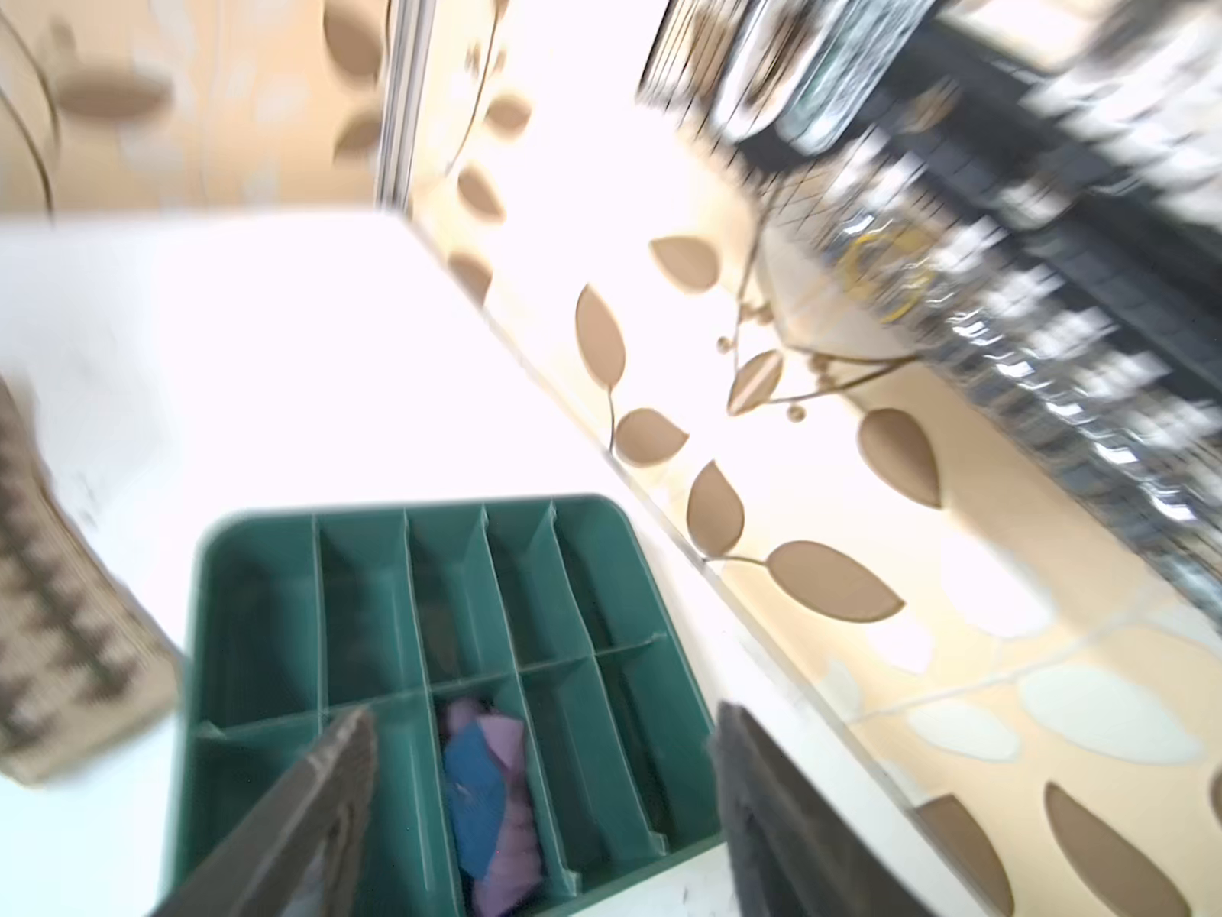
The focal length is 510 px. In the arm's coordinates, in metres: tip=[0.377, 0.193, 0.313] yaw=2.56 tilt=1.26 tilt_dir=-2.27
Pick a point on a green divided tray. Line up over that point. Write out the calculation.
Green divided tray: at (405, 609)
Where the gripper would land: (353, 907)
Error right in the image ≈ -0.004 m
Error up in the image ≈ 0.148 m
Image right, in the arm's axes = (cos(yaw), sin(yaw)) = (cos(2.56), sin(2.56)) = (-0.836, 0.549)
Image up, in the arm's axes = (-sin(yaw), cos(yaw)) = (-0.549, -0.836)
Move = error right × image right + error up × image up = -0.004 × (-0.836, 0.549) + 0.148 × (-0.549, -0.836) = (-0.078, -0.126) m
Target = tip + move = (0.377, 0.193) + (-0.078, -0.126) = (0.299, 0.067) m
Length of the move = √((-0.078)² + (-0.126)²) = 0.148 m
Already lined up (within 0.02 m)? 0.148 ≥ 0.02, so no
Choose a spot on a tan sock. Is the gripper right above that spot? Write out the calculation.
Tan sock: at (54, 660)
Where the gripper would land: (353, 907)
Error right in the image ≈ -0.200 m
Error up in the image ≈ 0.102 m
Image right, in the arm's axes = (cos(yaw), sin(yaw)) = (cos(2.56), sin(2.56)) = (-0.836, 0.549)
Image up, in the arm's axes = (-sin(yaw), cos(yaw)) = (-0.549, -0.836)
Move = error right × image right + error up × image up = -0.200 × (-0.836, 0.549) + 0.102 × (-0.549, -0.836) = (0.111, -0.195) m
Target = tip + move = (0.377, 0.193) + (0.111, -0.195) = (0.488, -0.002) m
Length of the move = √(0.111² + (-0.195)²) = 0.224 m
Lined up (within 0.02 m)? 0.224 ≥ 0.02, so no
